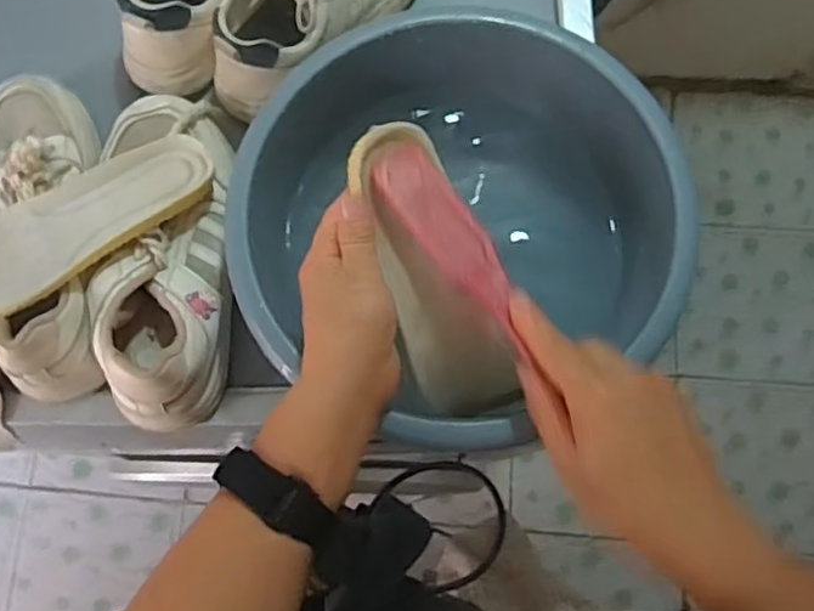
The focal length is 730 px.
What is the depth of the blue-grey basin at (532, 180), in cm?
53.1
